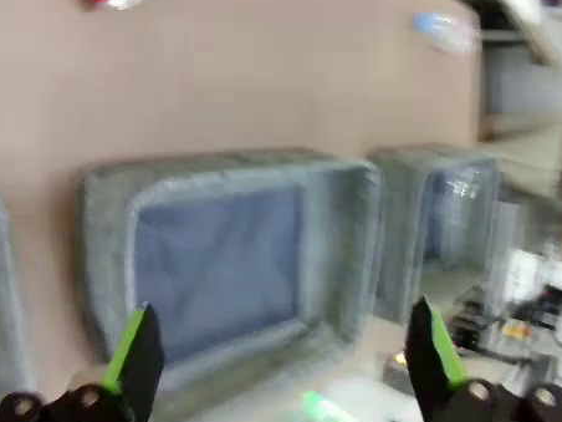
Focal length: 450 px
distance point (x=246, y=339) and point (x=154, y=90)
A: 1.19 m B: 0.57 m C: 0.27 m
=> C
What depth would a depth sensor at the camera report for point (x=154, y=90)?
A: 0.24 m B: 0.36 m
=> B
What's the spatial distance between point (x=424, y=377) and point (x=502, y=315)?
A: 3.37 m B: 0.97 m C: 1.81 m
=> C
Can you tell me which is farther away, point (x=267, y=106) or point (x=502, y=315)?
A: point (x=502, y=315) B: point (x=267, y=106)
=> A
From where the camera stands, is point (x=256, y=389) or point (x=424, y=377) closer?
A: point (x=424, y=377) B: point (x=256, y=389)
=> A
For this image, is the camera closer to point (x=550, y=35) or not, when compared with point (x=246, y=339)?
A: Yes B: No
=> B
